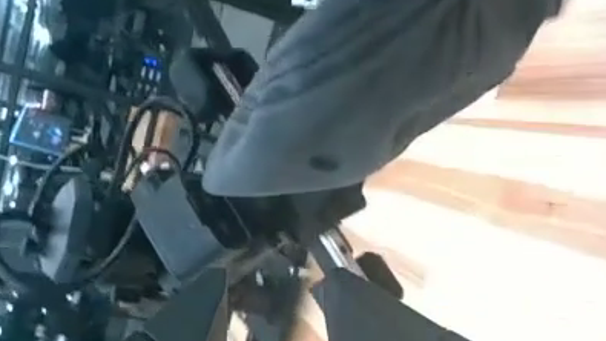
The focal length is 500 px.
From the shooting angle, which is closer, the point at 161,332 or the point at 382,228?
the point at 161,332

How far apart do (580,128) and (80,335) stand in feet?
14.576

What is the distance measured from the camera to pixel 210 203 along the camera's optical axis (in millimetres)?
254

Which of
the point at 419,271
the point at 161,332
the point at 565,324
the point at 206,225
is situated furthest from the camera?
the point at 419,271

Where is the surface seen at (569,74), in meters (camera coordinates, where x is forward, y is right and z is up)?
(0.384, 0.186, 0.067)

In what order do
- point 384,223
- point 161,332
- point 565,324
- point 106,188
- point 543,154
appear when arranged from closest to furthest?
point 161,332, point 106,188, point 565,324, point 543,154, point 384,223

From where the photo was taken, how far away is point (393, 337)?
7.4 centimetres

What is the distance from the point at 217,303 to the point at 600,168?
33.4cm

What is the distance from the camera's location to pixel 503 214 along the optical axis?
0.403 m

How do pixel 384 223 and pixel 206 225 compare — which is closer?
pixel 206 225

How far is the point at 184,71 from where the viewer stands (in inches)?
11.11

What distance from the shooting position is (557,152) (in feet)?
1.237

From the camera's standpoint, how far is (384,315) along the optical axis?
8.2cm

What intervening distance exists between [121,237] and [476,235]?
28.3cm

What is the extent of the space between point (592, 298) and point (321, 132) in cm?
25.8

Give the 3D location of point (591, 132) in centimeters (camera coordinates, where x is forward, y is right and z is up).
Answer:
(35.9, 18.8, 2.4)

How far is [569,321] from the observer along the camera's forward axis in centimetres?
33.9

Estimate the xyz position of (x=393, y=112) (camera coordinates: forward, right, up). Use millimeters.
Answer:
(159, 27, 17)

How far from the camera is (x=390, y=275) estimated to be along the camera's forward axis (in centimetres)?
30.3

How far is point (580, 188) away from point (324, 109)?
26.8cm

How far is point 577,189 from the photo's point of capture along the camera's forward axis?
357 mm

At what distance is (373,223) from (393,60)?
1.346 ft

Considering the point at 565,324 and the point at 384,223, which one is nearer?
the point at 565,324
